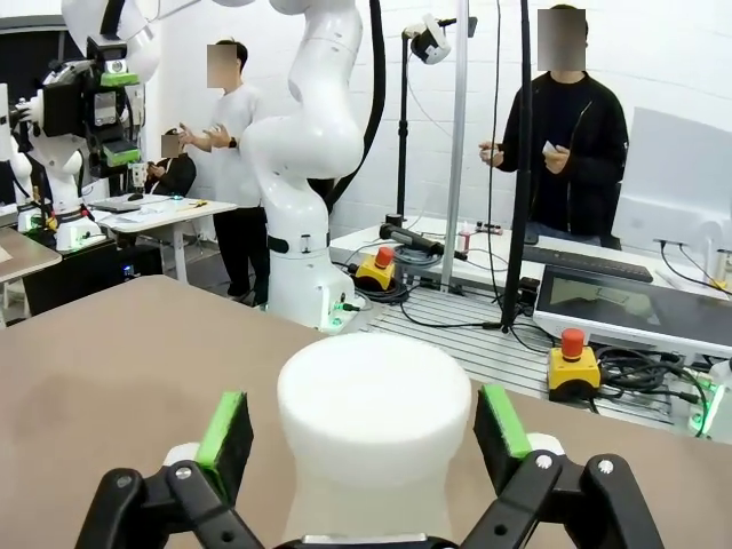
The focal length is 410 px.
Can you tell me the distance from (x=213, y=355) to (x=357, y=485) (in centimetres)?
38.4

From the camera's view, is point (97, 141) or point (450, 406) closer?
point (450, 406)

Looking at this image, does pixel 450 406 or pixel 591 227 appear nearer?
pixel 450 406

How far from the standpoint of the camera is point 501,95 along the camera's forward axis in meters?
2.16

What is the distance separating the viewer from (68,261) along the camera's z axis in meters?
1.50

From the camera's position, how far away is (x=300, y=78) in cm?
64.6

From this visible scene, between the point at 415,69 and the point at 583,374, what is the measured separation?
7.811 feet

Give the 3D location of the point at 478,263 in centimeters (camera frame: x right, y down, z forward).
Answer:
(29.9, -5.0, 105.4)

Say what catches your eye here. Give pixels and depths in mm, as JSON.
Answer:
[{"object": "cap", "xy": [375, 418], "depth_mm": 90}]

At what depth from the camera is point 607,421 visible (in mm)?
325

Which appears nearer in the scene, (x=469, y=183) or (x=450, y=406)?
(x=450, y=406)

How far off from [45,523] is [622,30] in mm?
2797

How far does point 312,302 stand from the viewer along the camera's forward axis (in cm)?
73.8

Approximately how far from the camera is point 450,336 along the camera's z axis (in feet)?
2.54

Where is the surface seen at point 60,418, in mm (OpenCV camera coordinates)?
(-290, 129, 302)

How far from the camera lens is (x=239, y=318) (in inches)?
20.53

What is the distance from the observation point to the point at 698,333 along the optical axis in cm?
63.4

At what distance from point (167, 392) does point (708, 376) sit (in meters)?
0.74
